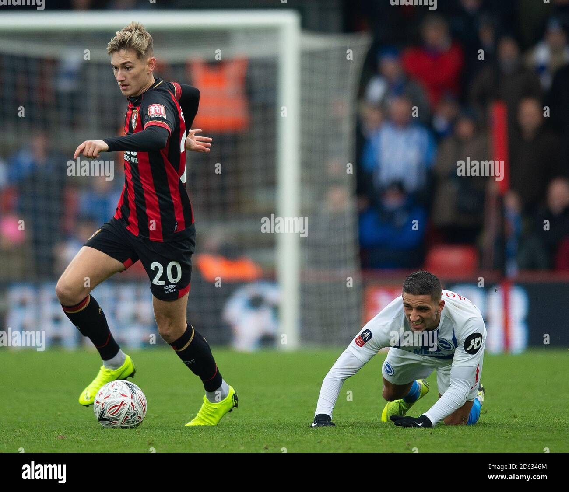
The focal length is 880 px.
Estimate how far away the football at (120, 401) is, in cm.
528.5
